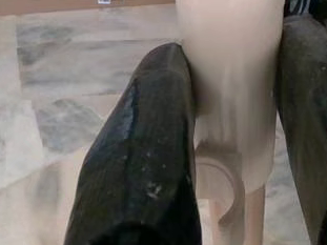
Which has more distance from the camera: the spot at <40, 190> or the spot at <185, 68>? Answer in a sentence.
The spot at <40, 190> is further away.
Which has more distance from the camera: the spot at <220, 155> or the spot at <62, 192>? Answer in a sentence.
The spot at <62, 192> is further away.
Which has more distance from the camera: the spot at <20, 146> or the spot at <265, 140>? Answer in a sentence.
The spot at <20, 146> is further away.
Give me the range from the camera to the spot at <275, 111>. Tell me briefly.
Somewhere near 3.9 in.
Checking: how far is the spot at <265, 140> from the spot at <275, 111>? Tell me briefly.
Roughly 0.3 in in a straight line.
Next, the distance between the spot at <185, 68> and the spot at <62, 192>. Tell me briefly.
Straight line: 39.8 in.
